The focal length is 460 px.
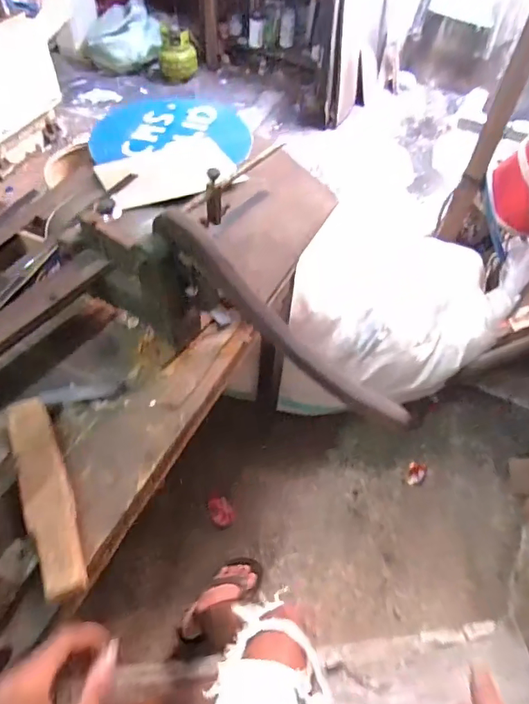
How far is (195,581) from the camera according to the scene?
1261mm

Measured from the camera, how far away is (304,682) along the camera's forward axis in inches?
22.57

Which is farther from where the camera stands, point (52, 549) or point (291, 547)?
point (291, 547)

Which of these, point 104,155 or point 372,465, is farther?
point 372,465

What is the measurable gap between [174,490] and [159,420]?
685 mm

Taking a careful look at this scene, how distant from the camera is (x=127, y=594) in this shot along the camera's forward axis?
1.18 meters

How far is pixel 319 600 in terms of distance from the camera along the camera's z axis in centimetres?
126.8

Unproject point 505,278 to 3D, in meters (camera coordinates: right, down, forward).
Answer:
(0.756, -0.232, 1.430)

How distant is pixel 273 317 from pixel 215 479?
35.22 inches

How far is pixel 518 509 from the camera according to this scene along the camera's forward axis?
1.45 metres

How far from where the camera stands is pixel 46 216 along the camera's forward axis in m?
0.94

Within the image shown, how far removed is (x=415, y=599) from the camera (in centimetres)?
128.4

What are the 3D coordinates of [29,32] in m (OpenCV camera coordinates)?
(-1.070, -1.455, 2.073)

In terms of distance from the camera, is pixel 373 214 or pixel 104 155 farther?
pixel 373 214

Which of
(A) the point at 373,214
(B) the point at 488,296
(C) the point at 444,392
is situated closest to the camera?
(B) the point at 488,296

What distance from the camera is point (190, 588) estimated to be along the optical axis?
4.095ft

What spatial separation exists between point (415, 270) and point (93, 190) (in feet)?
3.45

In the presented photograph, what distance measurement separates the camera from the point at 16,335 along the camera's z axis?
680mm

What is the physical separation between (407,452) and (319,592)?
0.55 metres

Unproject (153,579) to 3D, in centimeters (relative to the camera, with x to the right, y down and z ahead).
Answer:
(-29.7, 61.1, 121.8)

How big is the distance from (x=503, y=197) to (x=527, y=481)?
953mm

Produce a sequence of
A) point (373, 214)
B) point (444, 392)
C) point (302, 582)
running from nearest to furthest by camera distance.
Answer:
1. point (302, 582)
2. point (444, 392)
3. point (373, 214)

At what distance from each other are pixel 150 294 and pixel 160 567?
86.2 centimetres
